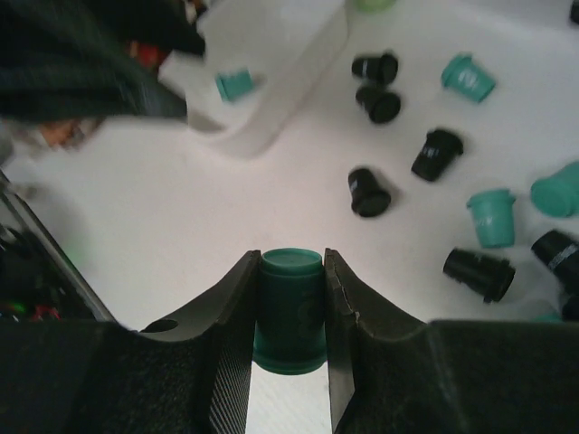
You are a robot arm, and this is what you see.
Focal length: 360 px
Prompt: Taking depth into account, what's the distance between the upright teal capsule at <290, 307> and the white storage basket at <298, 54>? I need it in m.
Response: Approx. 0.311 m.

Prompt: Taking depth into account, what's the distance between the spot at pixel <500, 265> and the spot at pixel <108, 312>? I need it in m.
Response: Approx. 0.395 m.

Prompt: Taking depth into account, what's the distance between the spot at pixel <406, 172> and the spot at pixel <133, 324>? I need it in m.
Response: Approx. 0.324 m.

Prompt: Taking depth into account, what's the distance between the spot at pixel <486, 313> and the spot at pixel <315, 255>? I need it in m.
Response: Approx. 0.210 m.

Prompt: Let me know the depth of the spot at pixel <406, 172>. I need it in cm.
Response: Approx. 34.2 cm.

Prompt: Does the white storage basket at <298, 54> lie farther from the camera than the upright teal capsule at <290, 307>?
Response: Yes.

